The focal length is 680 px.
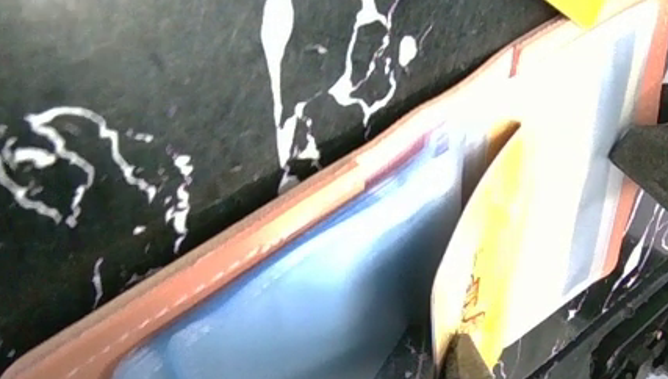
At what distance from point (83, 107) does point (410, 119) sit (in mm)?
55

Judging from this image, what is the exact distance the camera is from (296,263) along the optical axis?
4.36 inches

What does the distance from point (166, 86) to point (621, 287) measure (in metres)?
0.24

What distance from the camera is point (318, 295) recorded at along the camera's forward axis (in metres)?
0.12

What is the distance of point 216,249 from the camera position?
0.331ft

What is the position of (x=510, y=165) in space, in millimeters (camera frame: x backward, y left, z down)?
(-142, -38, -5)

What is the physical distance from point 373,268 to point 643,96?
94mm

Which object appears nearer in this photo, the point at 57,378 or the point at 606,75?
the point at 57,378

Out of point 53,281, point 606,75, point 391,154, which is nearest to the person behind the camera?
point 53,281

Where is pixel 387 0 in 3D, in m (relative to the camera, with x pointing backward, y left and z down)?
(-0.104, -0.008, -0.028)

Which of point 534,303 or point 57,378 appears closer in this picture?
point 57,378

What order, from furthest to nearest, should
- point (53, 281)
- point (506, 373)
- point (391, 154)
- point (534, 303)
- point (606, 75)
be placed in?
point (506, 373) → point (534, 303) → point (606, 75) → point (391, 154) → point (53, 281)

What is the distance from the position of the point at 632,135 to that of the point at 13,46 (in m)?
0.14

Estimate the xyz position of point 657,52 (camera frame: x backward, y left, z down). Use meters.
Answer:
(-0.164, -0.082, -0.035)

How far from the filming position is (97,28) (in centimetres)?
7.8

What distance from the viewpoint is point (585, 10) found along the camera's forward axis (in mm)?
133

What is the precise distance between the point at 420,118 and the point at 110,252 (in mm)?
55

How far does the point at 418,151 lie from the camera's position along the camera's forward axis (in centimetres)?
12.2

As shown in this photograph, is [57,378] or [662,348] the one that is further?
[662,348]

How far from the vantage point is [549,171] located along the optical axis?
0.16 metres

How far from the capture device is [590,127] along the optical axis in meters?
0.16

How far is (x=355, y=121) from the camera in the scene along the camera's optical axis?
0.368ft

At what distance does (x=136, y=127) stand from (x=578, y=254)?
0.14 m
